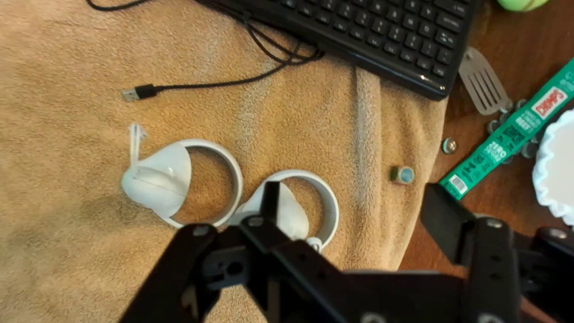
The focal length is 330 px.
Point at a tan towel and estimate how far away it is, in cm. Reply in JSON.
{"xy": [325, 120], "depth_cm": 37.0}
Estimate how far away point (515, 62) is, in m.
0.415
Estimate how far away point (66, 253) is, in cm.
33.1
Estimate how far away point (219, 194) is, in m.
0.353
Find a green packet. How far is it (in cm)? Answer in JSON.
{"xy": [527, 120], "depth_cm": 39.7}
